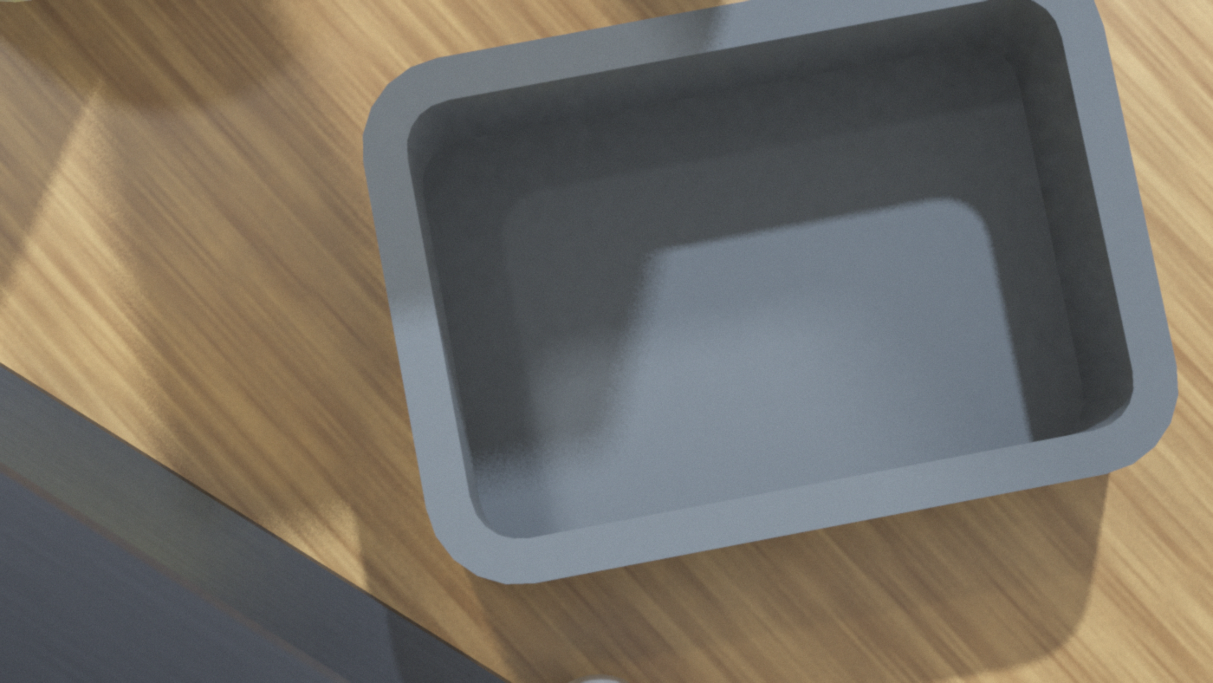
Give me the range from the camera to the tray near (762, 275). Reply in plain English. Answer: 0.383 meters or so.
Give me the direct distance from the point at (928, 435) to the tray near (762, 275). Reply in plain English. Answer: It's about 0.040 meters.
How far does the point at (178, 242) sit from the point at (449, 166)? Reply in plain English. Answer: Just about 0.049 meters.
Can you estimate how far the point at (917, 82) is from the point at (673, 230)? Reply in plain English. Answer: roughly 0.050 meters
Estimate depth: the point at (449, 166). Reply in plain English. Answer: About 0.384 meters from the camera.
Find the distance between the point at (928, 435) and the camera. Reply in plain English. Answer: It's about 0.381 meters away.
Where along the depth axis is the point at (963, 289), counting from the camera? Reply in plain English. Answer: It's about 0.383 meters away.
